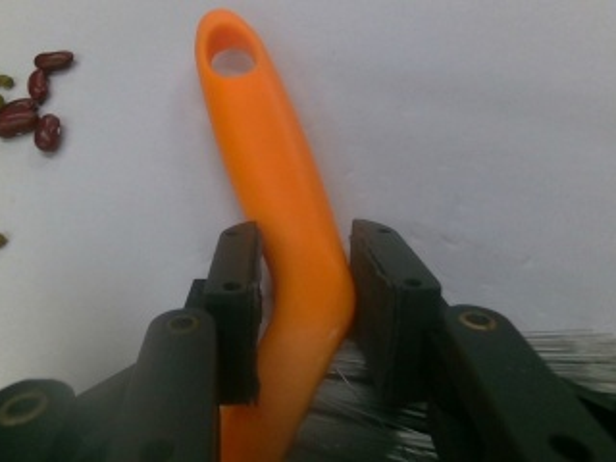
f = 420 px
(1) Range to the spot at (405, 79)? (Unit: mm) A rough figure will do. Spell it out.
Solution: One hundred forty-three millimetres
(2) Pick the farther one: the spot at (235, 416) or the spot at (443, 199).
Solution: The spot at (443, 199)
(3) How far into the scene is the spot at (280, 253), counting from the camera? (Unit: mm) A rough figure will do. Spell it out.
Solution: Ninety millimetres
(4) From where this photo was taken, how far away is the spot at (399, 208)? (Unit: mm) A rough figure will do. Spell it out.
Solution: One hundred twenty-three millimetres
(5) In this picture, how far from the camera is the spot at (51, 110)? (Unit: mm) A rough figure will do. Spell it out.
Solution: One hundred forty-one millimetres
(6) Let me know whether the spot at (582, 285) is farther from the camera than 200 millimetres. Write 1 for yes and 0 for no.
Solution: 0
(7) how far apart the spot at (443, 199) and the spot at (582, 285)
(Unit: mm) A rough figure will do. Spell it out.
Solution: Forty millimetres
